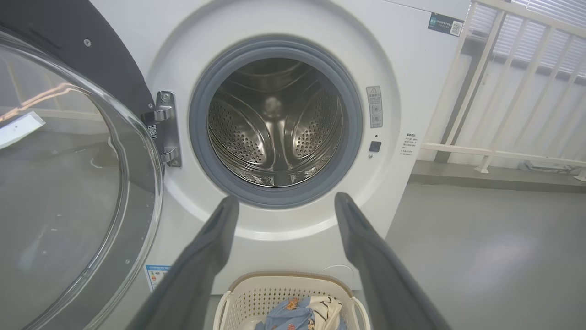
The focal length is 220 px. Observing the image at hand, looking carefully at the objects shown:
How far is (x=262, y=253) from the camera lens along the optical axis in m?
0.56

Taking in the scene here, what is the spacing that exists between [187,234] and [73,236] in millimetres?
247

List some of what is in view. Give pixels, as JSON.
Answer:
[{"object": "door", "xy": [68, 183]}]

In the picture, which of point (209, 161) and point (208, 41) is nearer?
point (208, 41)

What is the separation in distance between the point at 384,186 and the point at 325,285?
11.28 inches

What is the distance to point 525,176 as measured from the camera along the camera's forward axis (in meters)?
1.59

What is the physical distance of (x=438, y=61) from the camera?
40.0 cm

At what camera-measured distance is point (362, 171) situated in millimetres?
507

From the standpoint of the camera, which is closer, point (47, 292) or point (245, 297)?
point (47, 292)

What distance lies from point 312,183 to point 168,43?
37.3 cm

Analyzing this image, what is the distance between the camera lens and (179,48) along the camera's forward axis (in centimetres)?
35.8

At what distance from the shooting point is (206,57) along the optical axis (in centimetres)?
37.0

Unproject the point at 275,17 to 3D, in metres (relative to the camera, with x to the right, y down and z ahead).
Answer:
(-0.027, -0.256, 0.356)

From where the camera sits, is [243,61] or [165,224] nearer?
[243,61]

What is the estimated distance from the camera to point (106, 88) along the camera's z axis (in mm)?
264

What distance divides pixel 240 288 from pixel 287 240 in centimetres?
15.5

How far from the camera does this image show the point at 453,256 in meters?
0.90

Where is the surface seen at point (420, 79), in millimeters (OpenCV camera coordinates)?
(235, -180, 410)
